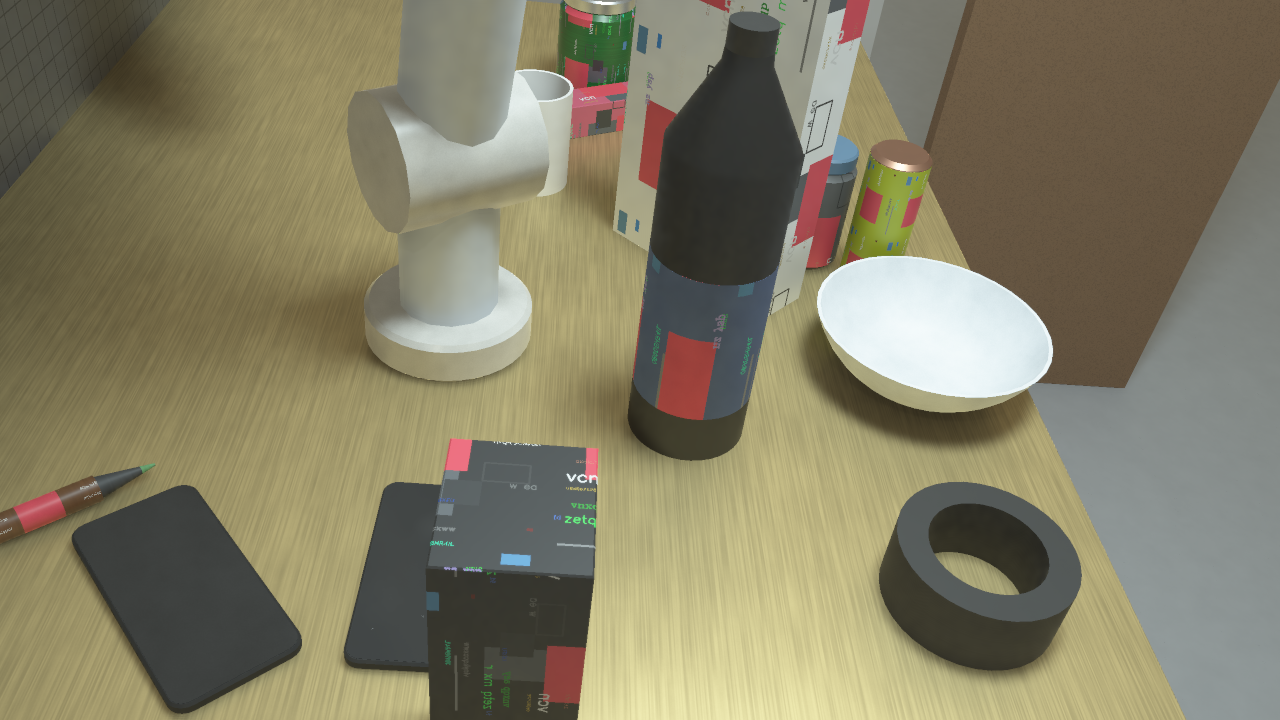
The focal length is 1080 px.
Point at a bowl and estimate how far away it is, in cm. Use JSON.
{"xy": [932, 333], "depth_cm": 92.9}
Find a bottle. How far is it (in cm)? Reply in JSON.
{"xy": [715, 250], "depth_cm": 67.1}
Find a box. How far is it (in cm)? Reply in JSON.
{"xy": [511, 581], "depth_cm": 42.7}
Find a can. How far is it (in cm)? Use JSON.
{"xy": [887, 200], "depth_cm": 91.2}
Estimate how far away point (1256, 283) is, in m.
2.83
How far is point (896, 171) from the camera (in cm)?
89.4
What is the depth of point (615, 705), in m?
0.62
